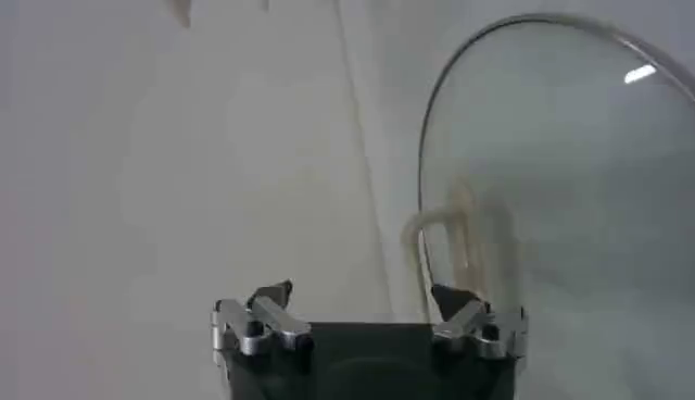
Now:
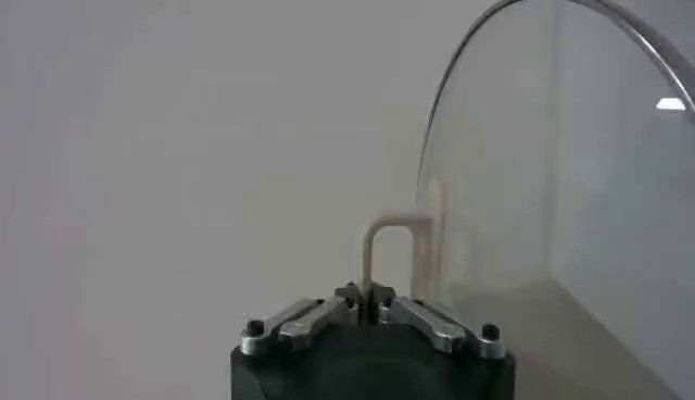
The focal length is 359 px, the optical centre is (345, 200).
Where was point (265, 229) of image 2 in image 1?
[90, 329]
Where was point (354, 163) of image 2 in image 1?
[184, 244]
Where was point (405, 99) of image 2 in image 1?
[226, 178]
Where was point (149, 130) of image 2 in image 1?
out of view
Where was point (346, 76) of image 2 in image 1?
[166, 162]
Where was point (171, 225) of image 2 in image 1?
out of view
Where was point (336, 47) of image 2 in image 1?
[152, 137]
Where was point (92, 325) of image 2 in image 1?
out of view
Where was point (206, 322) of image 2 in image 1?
out of view
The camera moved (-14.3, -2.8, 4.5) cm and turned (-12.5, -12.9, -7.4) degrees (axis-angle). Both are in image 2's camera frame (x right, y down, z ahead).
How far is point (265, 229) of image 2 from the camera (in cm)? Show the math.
Same point in image 1: (90, 329)
Lens distortion: small
With the camera's turn undone = (90, 329) rotated by (12.5, 12.9, 7.4) degrees = (196, 212)
Parallax in x = 196 - 265 = -69 px
Pixels from centre = 196 - 345 = -149 px
Depth = (focal length * move right - pixels from centre * move ahead) / parallax = (359 * (-14.3) - (-149) * 4.5) / (-69) = (-5133.7 - (-670.5)) / (-69) = -4463.2 / (-69) = 64.7 cm
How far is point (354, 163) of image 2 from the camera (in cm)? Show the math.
Same point in image 1: (184, 244)
Lens distortion: small
With the camera's turn undone = (184, 244) rotated by (12.5, 12.9, 7.4) degrees = (274, 150)
Parallax in x = 274 - 354 = -80 px
Pixels from centre = 274 - 345 = -71 px
Depth = (focal length * move right - pixels from centre * move ahead) / parallax = (359 * (-14.3) - (-71) * 4.5) / (-80) = (-5133.7 - (-319.5)) / (-80) = -4814.2 / (-80) = 60.2 cm
